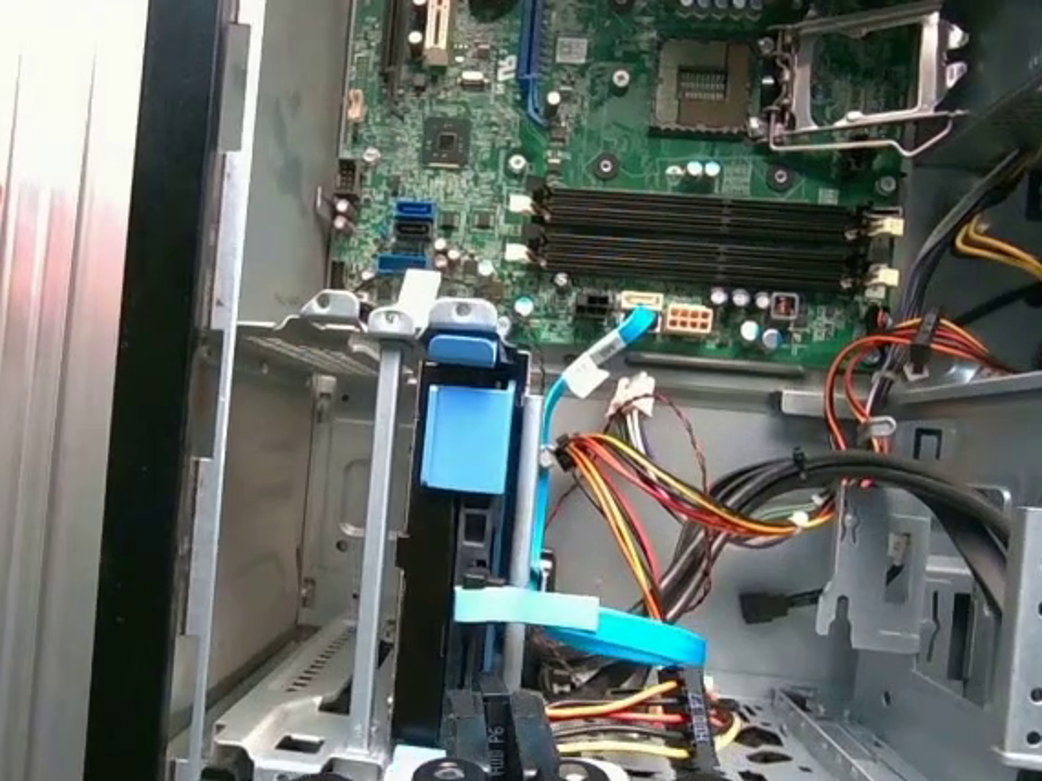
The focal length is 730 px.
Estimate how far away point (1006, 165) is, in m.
0.287
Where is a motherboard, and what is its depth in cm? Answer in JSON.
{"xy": [560, 152], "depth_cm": 31.7}
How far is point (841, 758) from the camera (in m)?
0.245
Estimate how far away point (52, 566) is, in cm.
36.3
